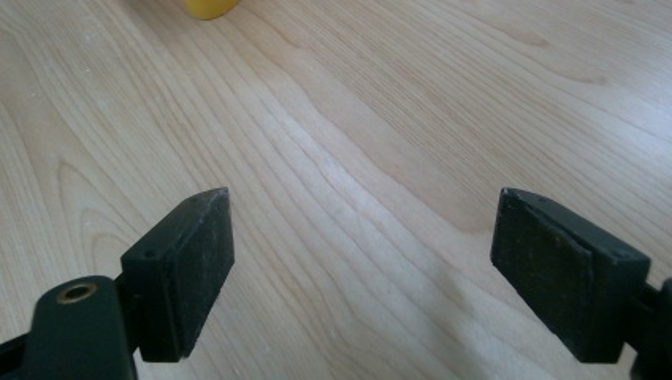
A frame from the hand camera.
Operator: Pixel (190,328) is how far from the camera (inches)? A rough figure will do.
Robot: 3
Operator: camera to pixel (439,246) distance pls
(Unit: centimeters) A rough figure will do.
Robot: 13
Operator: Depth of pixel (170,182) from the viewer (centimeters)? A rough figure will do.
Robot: 15
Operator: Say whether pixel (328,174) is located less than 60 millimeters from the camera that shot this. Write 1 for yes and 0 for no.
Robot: 0
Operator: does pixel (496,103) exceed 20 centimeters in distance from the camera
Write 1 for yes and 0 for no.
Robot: 0
